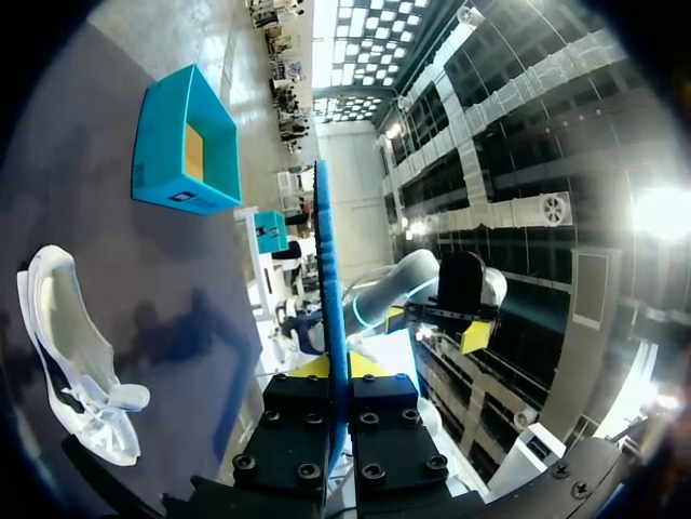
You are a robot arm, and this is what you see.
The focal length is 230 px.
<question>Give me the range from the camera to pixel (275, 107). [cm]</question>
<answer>Roughly 692 cm</answer>
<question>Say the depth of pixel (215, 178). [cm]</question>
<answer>Roughly 63 cm</answer>
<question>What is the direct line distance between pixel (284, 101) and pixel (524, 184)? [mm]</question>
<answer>Roughly 8343 mm</answer>
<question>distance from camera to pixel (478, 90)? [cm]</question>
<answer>Roughly 406 cm</answer>
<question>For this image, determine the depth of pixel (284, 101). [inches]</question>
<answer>Roughly 267 in</answer>
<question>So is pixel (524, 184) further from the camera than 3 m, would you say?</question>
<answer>Yes</answer>
